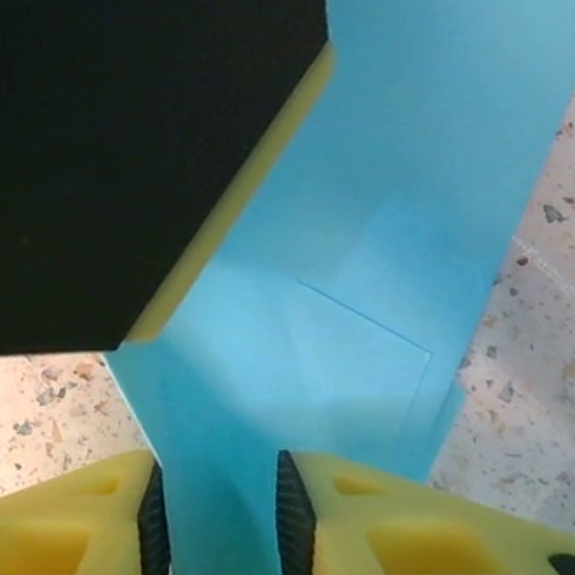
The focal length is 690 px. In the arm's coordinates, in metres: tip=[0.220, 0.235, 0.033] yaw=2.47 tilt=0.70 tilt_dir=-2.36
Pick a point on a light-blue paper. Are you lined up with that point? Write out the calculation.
Light-blue paper: pixel (323, 333)
Spot straight below the gripper: (210, 466)
Offset right in the picture ≈ 0.020 m
Offset up in the picture ≈ 0.023 m
Picture right, in the arm's axes = (cos(yaw), sin(yaw)) = (cos(2.47), sin(2.47)) = (-0.783, 0.622)
Picture up, in the arm's axes = (-sin(yaw), cos(yaw)) = (-0.622, -0.783)
Move = offset right * picture right + offset up * picture up = 0.020 * (-0.783, 0.622) + 0.023 * (-0.622, -0.783) = (-0.030, -0.006) m
Goal = tip + move = (0.220, 0.235) + (-0.030, -0.006) = (0.190, 0.229) m
Length of the move = sqrt((-0.030)^2 + (-0.006)^2) = 0.031 m
Lined up (within 0.02 m)? 0.031 >= 0.02, so no
